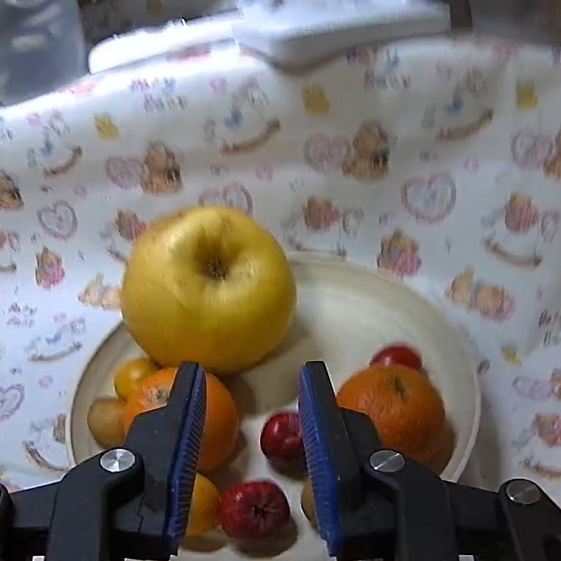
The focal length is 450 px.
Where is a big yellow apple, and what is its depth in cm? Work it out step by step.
Pixel: (209, 294)
Endpoints: (124, 276), (295, 301)
Size in pixels = sqrt((295 - 124)^2 + (301 - 276)^2) = 173 px
Actual size ≈ 8.1 cm
Distance from the camera = focal length * actual size / size in pixels = 450 * 8.1 / 173 = 21.1 cm
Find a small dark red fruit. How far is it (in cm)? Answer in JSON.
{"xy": [254, 510], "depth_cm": 15.0}
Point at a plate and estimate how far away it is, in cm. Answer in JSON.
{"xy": [353, 311], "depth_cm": 25.9}
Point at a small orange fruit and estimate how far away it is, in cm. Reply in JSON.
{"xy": [398, 397], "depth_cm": 16.5}
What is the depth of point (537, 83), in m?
0.220
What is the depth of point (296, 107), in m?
0.253
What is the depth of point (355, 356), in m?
0.234
